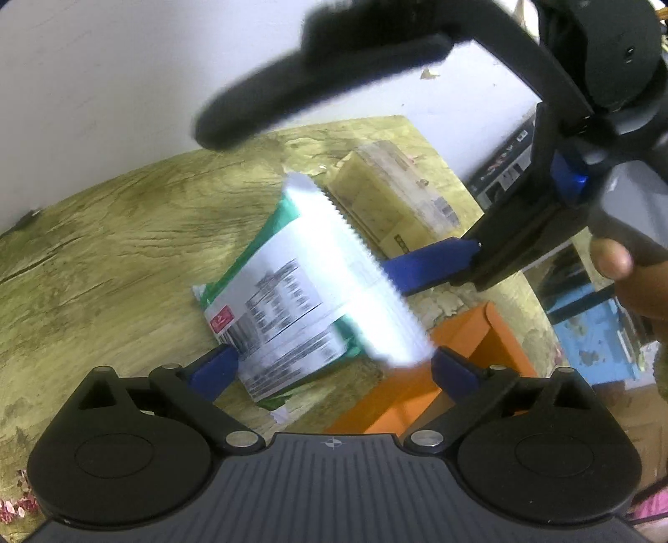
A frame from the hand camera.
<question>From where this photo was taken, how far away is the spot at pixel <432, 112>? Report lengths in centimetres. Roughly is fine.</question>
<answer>42 cm</answer>
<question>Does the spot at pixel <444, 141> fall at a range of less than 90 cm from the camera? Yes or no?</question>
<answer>Yes</answer>
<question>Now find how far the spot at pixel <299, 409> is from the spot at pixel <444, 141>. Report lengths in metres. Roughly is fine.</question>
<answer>0.55 m</answer>
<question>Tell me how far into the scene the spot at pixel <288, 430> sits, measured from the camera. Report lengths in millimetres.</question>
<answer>173 mm</answer>
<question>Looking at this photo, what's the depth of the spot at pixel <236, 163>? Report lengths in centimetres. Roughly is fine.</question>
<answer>24 cm</answer>
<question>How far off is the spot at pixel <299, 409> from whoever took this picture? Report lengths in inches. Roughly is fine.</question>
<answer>7 in</answer>
